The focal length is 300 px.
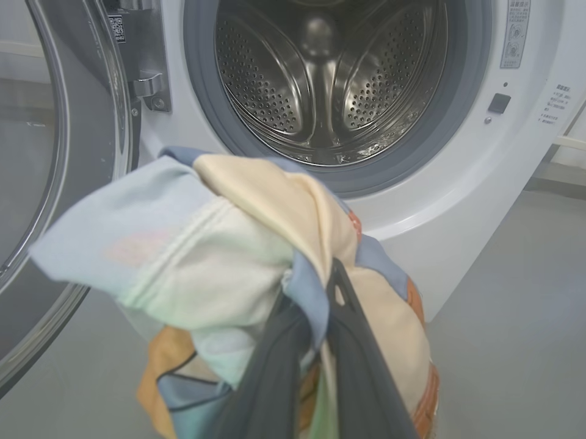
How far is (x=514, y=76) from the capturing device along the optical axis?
0.33m

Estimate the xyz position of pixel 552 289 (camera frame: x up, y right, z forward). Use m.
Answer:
(-0.195, 0.712, 0.759)

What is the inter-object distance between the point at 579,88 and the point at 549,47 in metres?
0.07

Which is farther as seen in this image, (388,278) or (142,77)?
(142,77)

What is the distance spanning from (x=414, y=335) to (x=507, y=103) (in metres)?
0.38

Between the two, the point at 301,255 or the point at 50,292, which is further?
the point at 50,292

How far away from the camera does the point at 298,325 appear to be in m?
0.07

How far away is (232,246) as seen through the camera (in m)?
0.09

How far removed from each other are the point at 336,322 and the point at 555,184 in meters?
1.60

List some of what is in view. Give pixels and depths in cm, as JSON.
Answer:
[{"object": "clothes", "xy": [209, 243], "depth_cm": 8.3}]

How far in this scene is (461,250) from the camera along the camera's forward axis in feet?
1.58

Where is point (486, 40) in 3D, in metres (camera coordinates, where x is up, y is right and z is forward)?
(0.199, 0.212, 0.304)

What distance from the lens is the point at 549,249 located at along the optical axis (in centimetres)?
90.0

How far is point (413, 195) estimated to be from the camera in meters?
0.43

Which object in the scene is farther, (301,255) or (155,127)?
(155,127)

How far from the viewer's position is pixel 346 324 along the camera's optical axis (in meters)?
0.07

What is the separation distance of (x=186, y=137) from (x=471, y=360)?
656 mm

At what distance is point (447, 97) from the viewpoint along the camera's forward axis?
0.36 m
